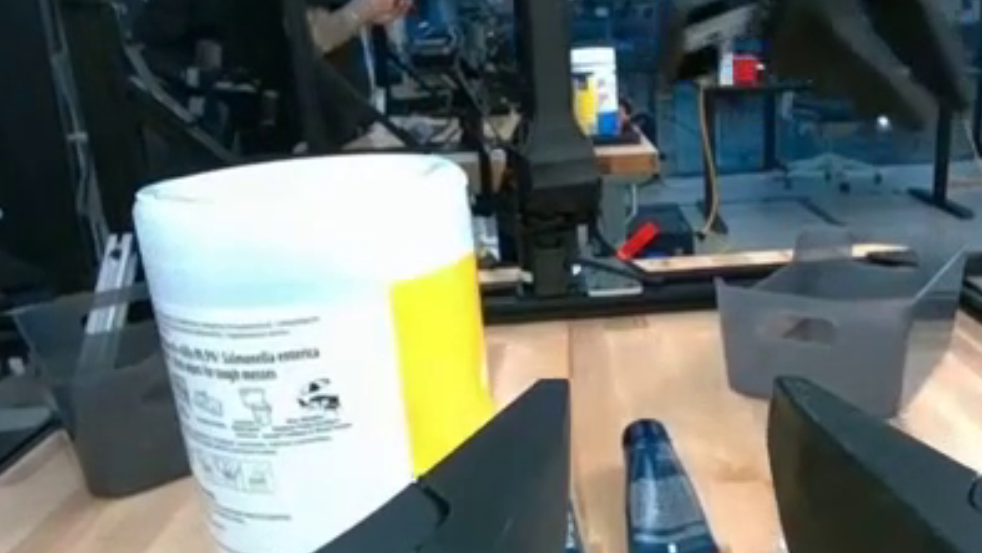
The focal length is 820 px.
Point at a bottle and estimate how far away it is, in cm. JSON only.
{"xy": [327, 402], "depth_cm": 24.1}
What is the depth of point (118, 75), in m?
0.660
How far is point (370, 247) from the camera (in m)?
0.238
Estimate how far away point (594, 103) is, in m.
1.878
